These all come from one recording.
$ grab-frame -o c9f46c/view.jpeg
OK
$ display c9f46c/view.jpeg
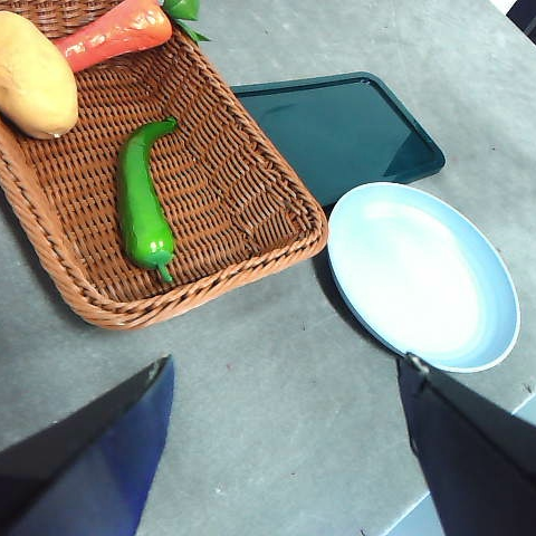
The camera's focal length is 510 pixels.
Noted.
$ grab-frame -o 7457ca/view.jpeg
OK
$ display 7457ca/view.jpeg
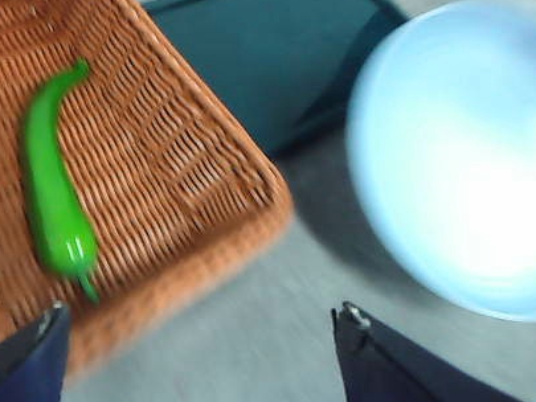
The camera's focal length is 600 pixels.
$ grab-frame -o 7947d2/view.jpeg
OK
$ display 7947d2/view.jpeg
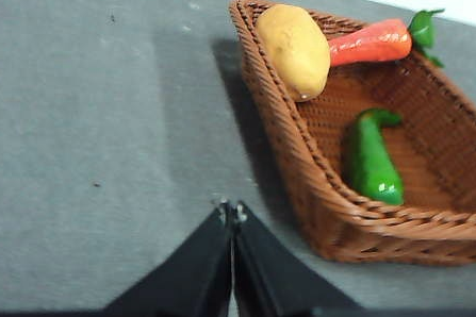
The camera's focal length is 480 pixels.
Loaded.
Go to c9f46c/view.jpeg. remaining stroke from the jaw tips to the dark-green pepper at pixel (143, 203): 227 mm.
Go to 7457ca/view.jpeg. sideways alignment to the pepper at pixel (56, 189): Left 82 mm.
